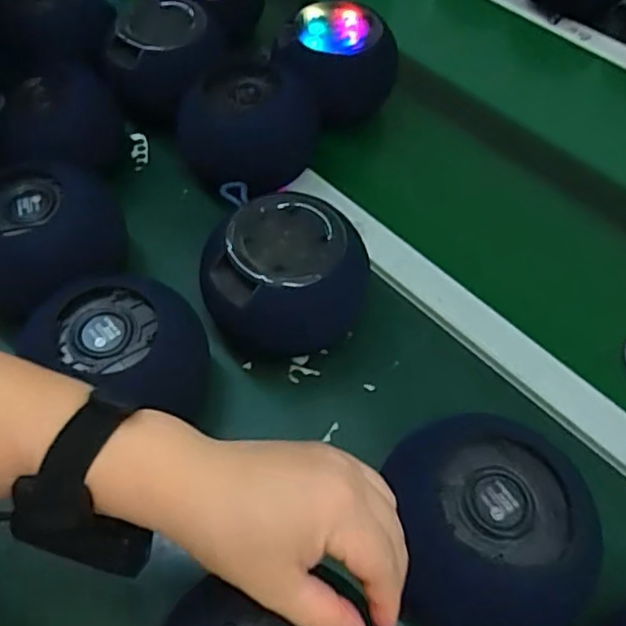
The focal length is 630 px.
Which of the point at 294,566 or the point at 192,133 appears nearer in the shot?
the point at 294,566

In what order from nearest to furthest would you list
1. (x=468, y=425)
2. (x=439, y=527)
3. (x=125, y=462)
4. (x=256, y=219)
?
(x=125, y=462) < (x=439, y=527) < (x=468, y=425) < (x=256, y=219)

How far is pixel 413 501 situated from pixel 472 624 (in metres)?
0.084

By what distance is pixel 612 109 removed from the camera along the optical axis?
93.8cm

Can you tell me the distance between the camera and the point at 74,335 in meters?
0.430

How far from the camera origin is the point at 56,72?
0.593 metres

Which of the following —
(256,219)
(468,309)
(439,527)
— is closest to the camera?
(439,527)

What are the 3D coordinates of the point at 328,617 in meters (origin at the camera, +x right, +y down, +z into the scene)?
(0.007, 0.136, 0.293)

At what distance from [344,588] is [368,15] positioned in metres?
0.547

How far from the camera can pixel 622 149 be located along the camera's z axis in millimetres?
920

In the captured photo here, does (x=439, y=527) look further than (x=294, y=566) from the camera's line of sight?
Yes

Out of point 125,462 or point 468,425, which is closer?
point 125,462

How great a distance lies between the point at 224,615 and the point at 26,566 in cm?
16.7

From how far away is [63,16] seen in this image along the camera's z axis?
65.5cm

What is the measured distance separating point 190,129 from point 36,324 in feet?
0.877

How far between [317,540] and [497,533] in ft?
0.471

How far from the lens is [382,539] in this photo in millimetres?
287

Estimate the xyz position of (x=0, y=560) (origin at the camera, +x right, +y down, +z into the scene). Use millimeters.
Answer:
(-210, 166, 429)

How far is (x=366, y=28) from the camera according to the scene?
2.058ft

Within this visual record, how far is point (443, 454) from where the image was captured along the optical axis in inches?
15.82

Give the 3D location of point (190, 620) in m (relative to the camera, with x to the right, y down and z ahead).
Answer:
(-0.069, 0.171, 0.362)

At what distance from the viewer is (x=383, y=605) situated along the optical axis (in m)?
0.296

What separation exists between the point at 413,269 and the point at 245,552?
348 mm
